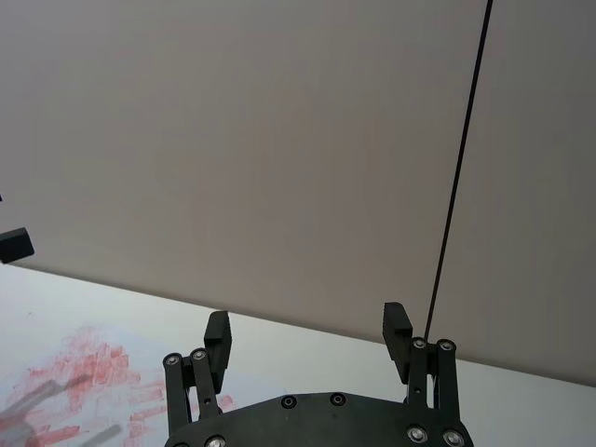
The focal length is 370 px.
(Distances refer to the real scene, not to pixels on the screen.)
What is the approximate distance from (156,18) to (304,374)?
0.454 meters

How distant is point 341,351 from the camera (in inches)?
17.72

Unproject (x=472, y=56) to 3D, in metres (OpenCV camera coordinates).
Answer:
(0.174, -0.169, 0.367)

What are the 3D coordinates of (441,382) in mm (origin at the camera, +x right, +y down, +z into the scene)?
(54, 61, 139)

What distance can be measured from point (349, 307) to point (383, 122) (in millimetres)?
238

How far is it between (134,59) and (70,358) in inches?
14.48

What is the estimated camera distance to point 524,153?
1.249 feet

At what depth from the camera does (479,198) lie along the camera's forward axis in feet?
1.327

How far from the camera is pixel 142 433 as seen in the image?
337 millimetres

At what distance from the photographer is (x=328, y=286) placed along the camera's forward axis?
48.1cm

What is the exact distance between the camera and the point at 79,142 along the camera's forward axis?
511 millimetres

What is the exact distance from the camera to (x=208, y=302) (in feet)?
1.752

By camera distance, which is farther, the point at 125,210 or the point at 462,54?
the point at 125,210

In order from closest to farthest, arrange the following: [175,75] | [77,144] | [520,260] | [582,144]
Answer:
[582,144], [520,260], [175,75], [77,144]

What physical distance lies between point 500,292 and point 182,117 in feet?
1.457

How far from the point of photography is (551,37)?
0.345m

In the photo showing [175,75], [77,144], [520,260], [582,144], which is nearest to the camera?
[582,144]

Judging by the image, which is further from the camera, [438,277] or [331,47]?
[438,277]

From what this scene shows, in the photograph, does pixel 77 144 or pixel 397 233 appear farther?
pixel 77 144

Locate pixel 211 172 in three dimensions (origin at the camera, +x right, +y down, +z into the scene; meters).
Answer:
(-0.114, -0.066, 0.475)

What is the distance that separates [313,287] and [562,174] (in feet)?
1.014

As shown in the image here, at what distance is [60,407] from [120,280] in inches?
9.07

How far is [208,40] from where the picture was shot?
0.427m
